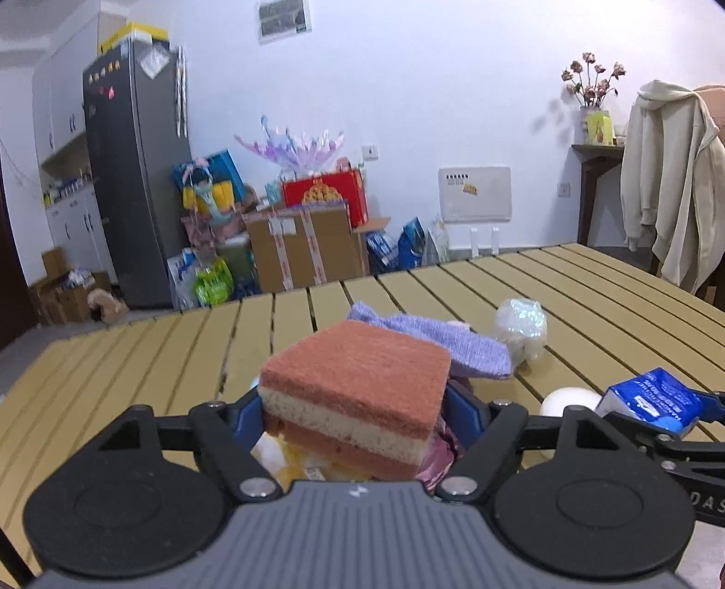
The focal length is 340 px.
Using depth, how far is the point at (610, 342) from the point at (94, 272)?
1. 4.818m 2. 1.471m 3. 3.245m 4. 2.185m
3. 3.245m
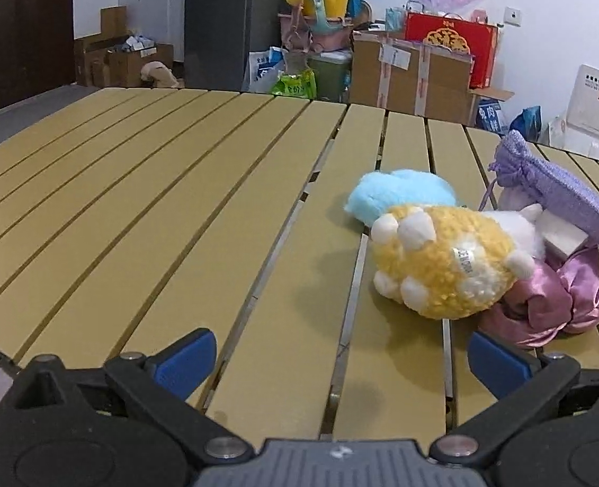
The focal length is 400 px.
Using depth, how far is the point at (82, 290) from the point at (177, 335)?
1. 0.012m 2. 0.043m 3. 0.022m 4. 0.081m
4. 0.081m
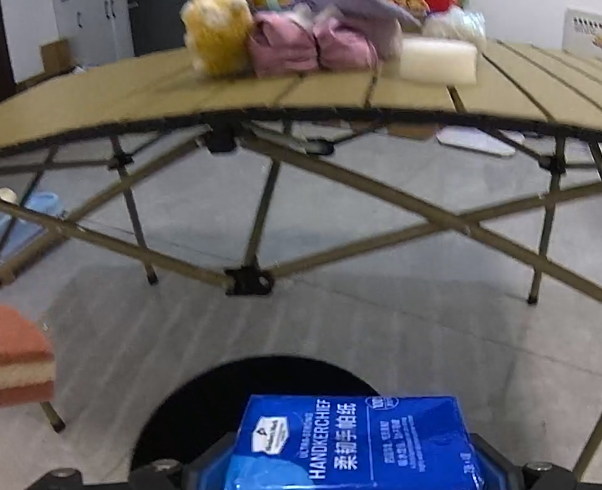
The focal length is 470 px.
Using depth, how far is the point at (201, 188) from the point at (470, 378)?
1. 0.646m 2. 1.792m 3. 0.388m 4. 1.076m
4. 1.076m
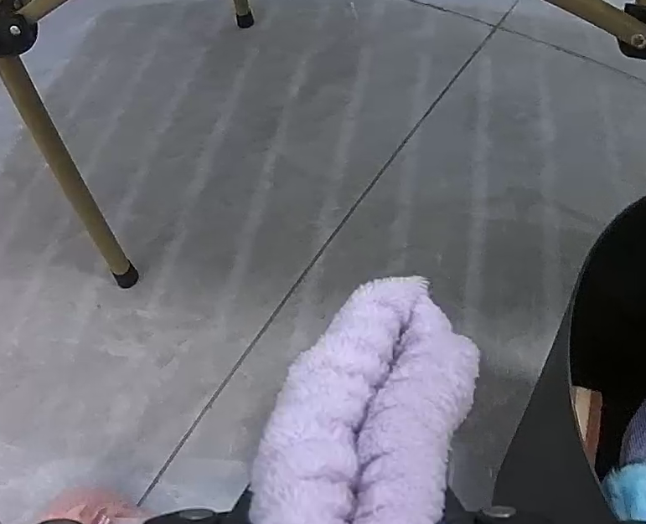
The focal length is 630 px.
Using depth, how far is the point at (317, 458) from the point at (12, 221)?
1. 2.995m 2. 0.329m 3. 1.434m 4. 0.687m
4. 0.687m
